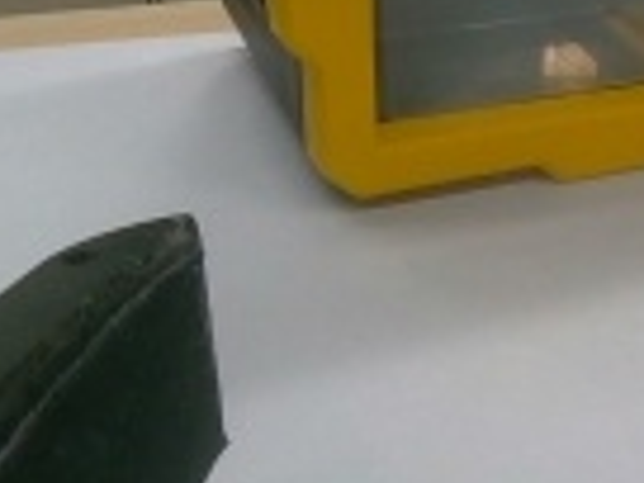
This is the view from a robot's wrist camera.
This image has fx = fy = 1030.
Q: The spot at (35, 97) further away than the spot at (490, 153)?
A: yes
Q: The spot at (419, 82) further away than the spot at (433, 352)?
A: yes
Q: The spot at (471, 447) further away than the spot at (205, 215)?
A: no
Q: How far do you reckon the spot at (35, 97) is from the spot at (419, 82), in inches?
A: 6
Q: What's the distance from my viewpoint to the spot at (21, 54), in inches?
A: 17
